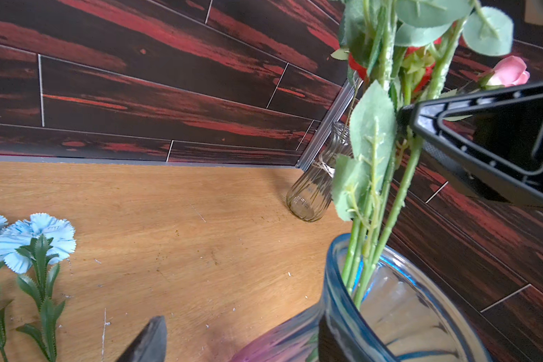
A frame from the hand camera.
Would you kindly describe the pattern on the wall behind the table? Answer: Dark wood-like planks with red streaks
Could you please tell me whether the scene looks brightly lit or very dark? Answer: Brightly lit
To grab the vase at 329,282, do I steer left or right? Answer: right
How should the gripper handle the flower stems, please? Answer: Hold the stems gently but securely, and lower them straight into the vase without knocking its rim.
